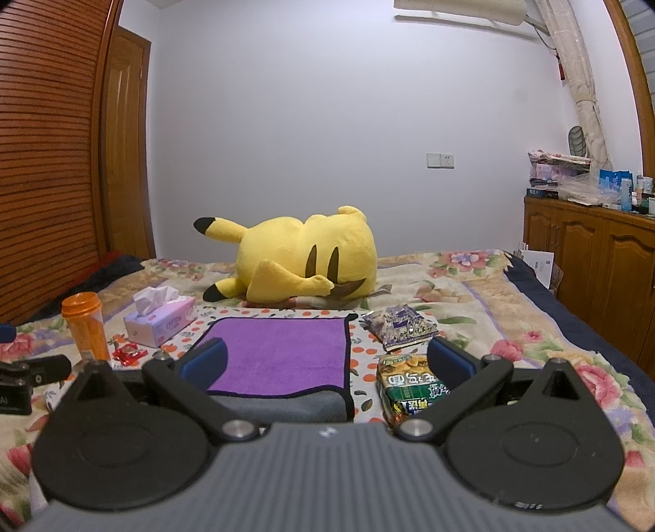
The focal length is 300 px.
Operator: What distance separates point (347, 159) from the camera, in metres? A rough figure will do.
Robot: approx. 1.7 m
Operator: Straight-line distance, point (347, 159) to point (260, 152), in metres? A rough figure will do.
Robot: approx. 0.5 m
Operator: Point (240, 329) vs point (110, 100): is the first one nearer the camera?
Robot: yes
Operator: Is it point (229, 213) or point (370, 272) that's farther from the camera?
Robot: point (229, 213)
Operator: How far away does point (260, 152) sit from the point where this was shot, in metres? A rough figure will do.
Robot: approx. 1.8 m
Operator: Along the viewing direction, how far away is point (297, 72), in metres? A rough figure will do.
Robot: approx. 1.6 m
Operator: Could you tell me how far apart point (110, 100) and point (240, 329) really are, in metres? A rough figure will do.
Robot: approx. 1.9 m
